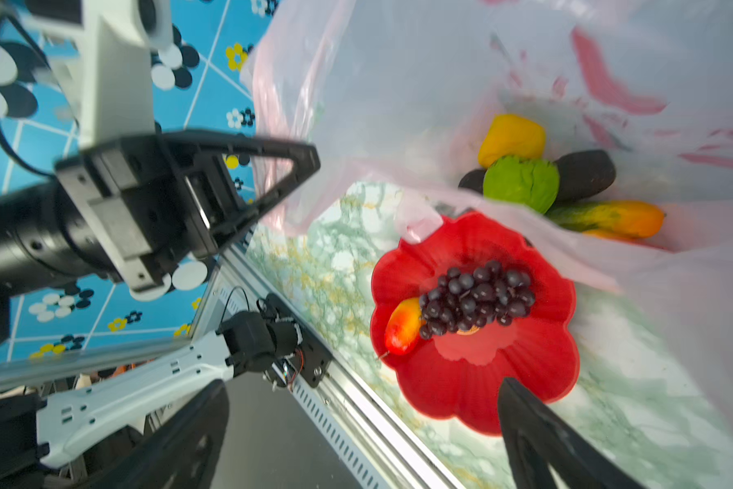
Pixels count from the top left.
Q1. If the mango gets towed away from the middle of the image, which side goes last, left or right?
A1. Left

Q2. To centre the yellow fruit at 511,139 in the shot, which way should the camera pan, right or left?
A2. Right

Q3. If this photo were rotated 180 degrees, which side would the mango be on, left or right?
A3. Left

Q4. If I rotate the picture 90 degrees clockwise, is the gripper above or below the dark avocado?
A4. Above

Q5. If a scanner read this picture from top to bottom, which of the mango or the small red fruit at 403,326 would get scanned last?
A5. The small red fruit

